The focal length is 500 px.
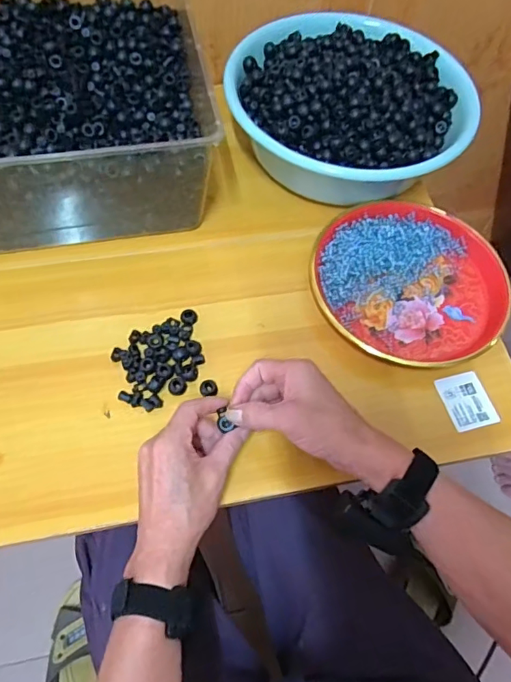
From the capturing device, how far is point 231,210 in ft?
2.046

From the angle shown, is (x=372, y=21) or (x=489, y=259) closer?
(x=489, y=259)

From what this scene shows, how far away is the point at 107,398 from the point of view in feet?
1.625

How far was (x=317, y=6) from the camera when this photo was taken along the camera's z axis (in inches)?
26.30

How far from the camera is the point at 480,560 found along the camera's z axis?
1.218ft

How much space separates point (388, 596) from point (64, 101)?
2.135 feet

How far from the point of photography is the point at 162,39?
23.47 inches

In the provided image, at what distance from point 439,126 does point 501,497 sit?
69.2 cm

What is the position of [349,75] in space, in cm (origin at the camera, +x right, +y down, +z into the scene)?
(10.9, -30.5, 59.2)

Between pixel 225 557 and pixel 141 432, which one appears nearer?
pixel 141 432

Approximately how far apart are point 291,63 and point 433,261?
0.961 ft

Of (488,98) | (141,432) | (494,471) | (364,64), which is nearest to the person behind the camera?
(141,432)

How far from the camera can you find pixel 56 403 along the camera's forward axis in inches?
19.42

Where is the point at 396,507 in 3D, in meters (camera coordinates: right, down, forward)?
(0.113, 0.133, 0.401)

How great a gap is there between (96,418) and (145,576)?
0.551ft

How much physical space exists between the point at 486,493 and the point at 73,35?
3.255 ft

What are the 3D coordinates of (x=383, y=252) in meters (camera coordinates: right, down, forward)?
(0.143, -0.098, 0.571)

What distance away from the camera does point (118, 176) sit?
1.645 feet

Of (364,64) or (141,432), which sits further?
(364,64)

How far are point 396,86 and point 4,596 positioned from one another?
0.929m

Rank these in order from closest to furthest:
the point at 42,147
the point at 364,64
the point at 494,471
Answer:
the point at 42,147 < the point at 364,64 < the point at 494,471

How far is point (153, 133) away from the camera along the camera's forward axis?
577 millimetres

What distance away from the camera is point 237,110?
0.574 metres
